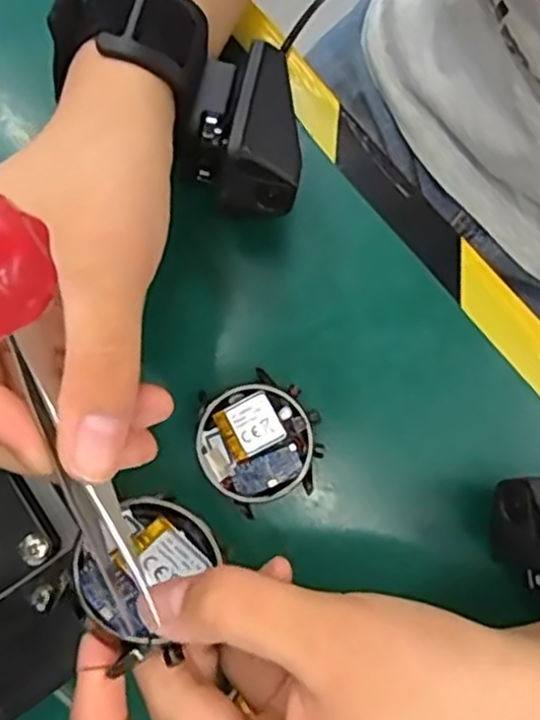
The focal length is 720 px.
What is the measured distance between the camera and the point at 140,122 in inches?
8.45

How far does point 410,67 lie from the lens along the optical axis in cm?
44.7

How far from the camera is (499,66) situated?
0.39m

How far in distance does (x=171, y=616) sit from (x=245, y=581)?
0.02 m

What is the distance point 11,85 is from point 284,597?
1.597ft

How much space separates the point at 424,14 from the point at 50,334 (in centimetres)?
35.5

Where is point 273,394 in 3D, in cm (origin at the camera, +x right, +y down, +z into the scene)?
(0.1, 1.3, 28.5)

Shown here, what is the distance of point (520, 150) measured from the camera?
1.306 feet

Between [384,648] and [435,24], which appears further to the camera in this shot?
[435,24]

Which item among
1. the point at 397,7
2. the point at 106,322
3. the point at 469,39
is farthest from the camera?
the point at 397,7

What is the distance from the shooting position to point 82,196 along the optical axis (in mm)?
195

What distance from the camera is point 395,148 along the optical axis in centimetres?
47.1

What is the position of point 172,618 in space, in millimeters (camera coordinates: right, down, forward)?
(-27, 70, 199)

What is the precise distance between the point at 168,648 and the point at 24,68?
0.48 m

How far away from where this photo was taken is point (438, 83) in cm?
43.0

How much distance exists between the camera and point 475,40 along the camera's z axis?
403 mm

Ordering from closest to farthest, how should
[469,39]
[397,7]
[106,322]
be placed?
[106,322]
[469,39]
[397,7]

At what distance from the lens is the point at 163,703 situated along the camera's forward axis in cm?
20.9

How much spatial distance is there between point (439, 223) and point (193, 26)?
0.857ft

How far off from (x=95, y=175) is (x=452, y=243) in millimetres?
300

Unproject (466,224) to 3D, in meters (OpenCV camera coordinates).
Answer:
(0.122, -0.085, 0.449)

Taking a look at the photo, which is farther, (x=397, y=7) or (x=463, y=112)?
(x=397, y=7)
